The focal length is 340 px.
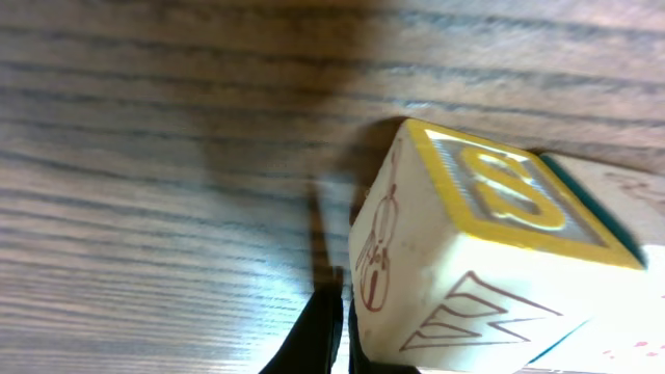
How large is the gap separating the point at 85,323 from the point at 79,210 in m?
0.048

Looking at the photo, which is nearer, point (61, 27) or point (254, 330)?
point (61, 27)

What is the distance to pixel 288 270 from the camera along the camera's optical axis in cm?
8.7

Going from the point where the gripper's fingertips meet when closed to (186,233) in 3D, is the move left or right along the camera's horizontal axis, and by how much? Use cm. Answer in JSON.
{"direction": "left", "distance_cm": 3.3}

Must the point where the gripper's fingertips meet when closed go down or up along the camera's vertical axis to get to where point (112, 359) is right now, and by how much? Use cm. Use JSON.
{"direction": "down", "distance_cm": 2.4}

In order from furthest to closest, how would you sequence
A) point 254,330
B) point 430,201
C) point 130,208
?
point 254,330
point 130,208
point 430,201

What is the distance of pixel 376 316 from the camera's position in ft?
0.191

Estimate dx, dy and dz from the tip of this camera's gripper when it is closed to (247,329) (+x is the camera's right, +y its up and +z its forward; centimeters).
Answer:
(-2.6, -1.0, 0.9)

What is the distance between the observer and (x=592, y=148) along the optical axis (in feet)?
0.222

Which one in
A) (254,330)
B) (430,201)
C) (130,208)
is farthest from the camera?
(254,330)

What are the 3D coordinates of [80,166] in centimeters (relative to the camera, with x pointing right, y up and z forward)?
(-4.9, 0.4, 6.5)

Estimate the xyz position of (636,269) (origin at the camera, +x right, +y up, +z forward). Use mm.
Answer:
(42, -11, 46)

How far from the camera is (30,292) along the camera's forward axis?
3.48 inches

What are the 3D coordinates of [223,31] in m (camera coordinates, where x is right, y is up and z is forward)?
(-0.017, 0.024, 0.051)

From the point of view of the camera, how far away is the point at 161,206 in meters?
0.072

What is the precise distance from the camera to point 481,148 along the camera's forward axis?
2.45 inches

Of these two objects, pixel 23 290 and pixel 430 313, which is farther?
pixel 23 290

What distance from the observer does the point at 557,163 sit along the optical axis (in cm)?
6.5

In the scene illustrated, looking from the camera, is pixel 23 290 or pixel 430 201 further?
pixel 23 290

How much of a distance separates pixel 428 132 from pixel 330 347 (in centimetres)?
4.9

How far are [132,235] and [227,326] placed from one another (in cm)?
4.3

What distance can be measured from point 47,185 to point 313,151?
0.179ft

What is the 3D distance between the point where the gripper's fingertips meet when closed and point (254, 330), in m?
0.028

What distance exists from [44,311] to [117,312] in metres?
0.020

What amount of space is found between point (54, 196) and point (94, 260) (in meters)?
0.020

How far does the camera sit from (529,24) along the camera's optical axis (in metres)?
0.053

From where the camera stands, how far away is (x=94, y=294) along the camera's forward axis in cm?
9.0
